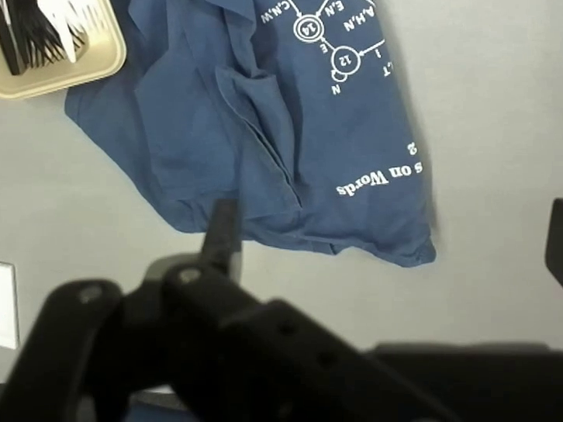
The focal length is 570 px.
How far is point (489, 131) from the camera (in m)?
0.553
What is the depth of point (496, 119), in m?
0.547
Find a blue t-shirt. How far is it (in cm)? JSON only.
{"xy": [265, 88], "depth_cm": 54.2}
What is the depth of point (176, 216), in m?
0.644
